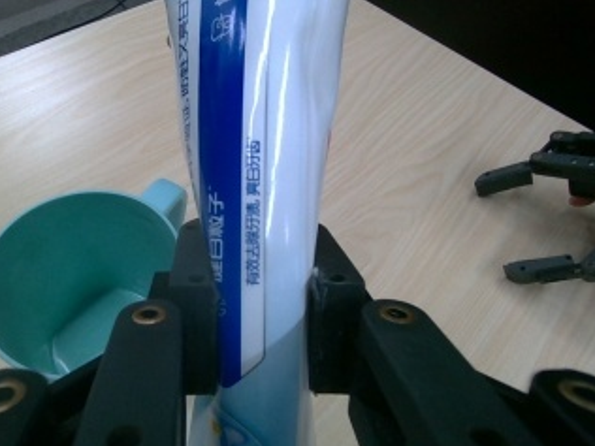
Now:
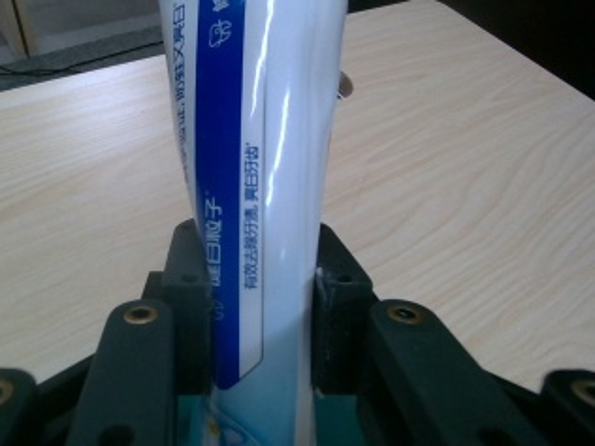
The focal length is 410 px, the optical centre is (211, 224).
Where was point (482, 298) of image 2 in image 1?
hidden
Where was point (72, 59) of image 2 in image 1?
out of view
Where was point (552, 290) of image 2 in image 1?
[369, 173]
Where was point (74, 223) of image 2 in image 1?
out of view
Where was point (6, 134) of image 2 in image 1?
out of view
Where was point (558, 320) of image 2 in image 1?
[371, 192]
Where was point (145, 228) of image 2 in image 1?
[49, 179]
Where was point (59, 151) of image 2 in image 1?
out of view
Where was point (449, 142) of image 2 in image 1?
hidden
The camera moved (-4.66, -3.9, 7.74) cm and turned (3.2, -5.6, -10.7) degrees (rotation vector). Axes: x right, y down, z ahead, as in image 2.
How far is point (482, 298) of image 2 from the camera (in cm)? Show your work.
In image 1: hidden, so can't triangulate
Depth ≈ 25.4 cm
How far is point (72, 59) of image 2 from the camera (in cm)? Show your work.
In image 1: out of view, so can't triangulate
Depth ≈ 135.2 cm
